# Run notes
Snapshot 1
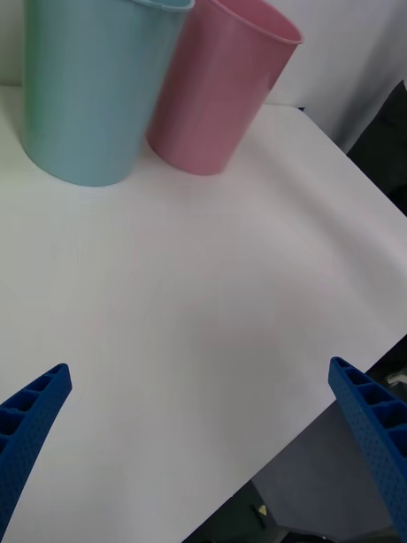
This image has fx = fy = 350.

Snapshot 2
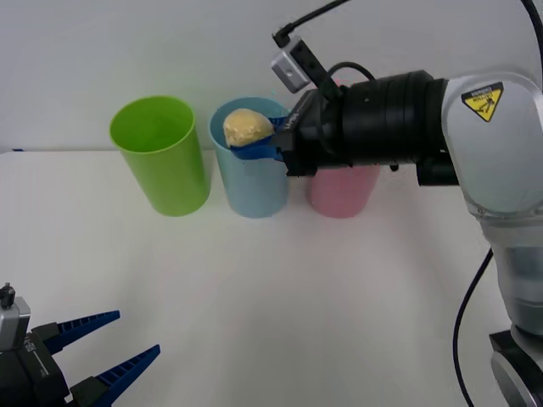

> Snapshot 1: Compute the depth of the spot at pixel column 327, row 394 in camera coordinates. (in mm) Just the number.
414
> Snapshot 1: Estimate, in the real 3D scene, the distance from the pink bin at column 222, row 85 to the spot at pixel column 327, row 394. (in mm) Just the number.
392
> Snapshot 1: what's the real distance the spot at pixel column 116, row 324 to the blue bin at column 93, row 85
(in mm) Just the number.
221
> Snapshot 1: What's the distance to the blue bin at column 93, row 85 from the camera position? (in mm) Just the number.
311
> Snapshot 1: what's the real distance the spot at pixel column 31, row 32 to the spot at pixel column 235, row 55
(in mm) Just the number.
208
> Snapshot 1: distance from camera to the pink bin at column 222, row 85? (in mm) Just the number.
418
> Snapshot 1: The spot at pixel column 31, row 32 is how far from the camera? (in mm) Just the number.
293
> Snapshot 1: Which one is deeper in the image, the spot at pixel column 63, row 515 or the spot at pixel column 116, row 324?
spot at pixel column 116, row 324
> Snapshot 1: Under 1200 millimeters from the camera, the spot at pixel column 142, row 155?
Yes
